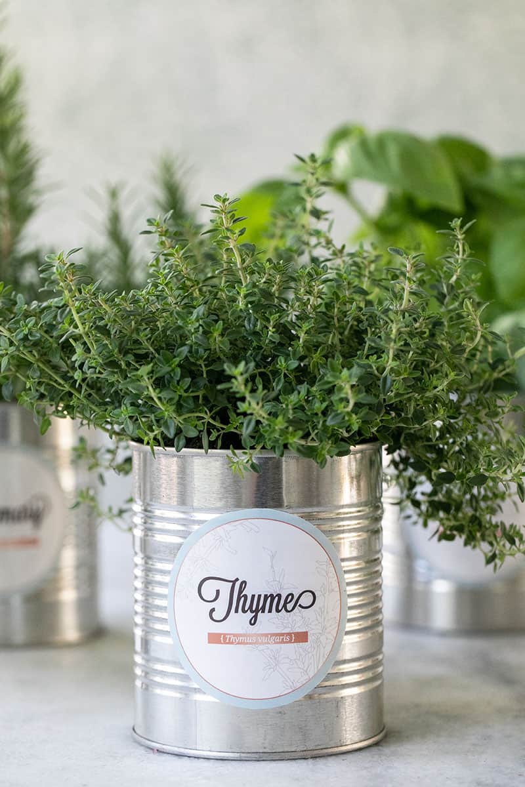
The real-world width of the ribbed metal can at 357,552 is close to 9.8 centimetres.
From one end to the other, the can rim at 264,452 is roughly 9.9 centimetres.
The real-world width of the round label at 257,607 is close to 7.8 centimetres.
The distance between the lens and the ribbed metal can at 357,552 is 57.4 centimetres.
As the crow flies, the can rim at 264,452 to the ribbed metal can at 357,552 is 6.1 centimetres.
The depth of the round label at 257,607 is 55.1 centimetres.
